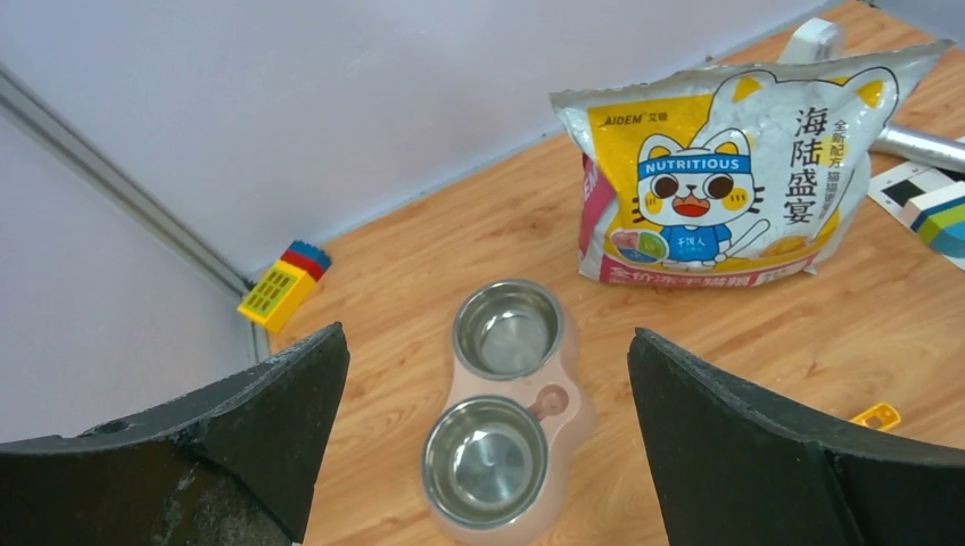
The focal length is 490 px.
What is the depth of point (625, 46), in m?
0.774
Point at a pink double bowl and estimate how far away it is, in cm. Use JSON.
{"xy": [513, 425], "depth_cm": 52.9}
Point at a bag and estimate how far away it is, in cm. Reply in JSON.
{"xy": [725, 148], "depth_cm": 43.3}
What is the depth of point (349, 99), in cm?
67.1
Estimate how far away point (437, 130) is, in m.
0.756
